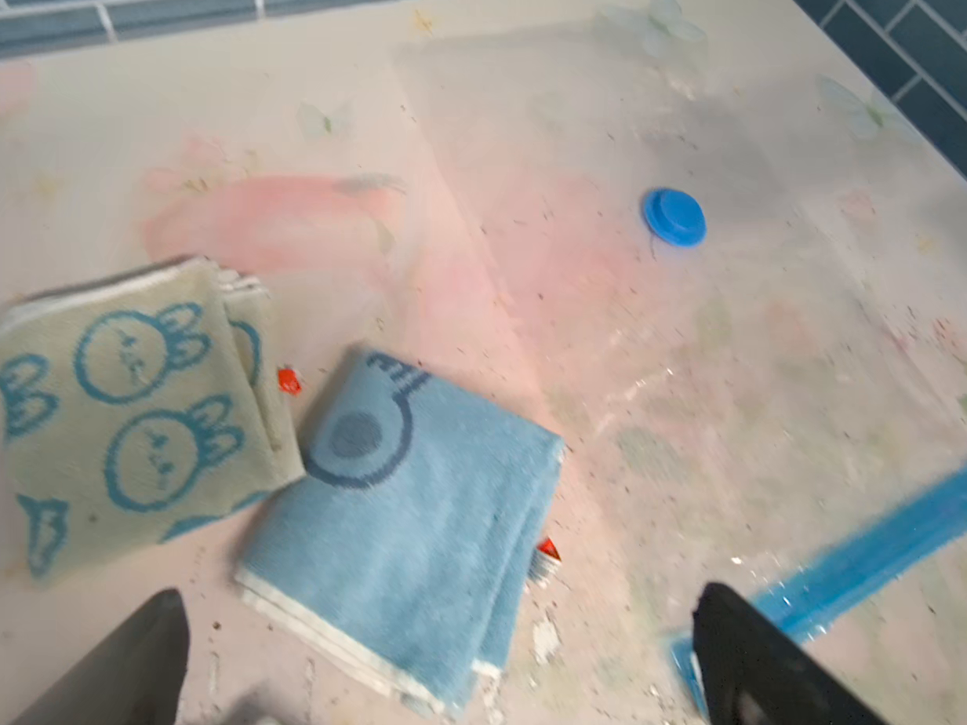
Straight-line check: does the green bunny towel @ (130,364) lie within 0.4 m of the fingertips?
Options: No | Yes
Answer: Yes
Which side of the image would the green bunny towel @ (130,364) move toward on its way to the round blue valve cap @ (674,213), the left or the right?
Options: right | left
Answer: right
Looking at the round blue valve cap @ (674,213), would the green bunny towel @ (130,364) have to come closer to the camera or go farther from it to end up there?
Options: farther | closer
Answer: farther
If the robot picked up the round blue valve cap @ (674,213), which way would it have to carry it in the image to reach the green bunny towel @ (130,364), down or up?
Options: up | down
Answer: down
